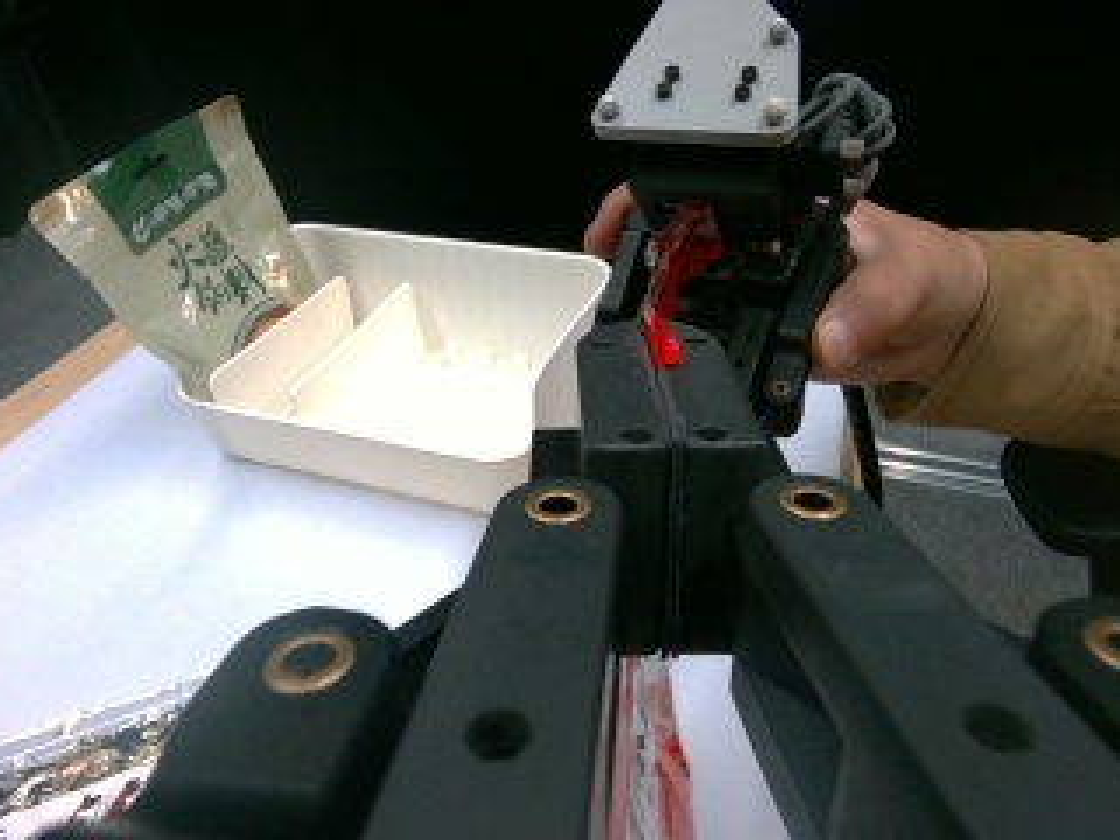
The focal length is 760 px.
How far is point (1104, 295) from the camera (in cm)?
30.2
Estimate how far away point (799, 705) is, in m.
0.076
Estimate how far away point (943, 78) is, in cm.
72.9
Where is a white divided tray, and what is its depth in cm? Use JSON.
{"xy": [397, 390], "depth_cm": 48.8}
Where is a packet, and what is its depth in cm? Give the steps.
Position in the image: (169, 225)
Edges: (123, 149), (277, 321)
Size in the image = √((277 - 123)² + (321 - 149)²) = 231 px
Actual size ≈ 12.5 cm
Depth = focal length × actual size / size in the image = 760 × 12.5 / 231 = 41.1 cm
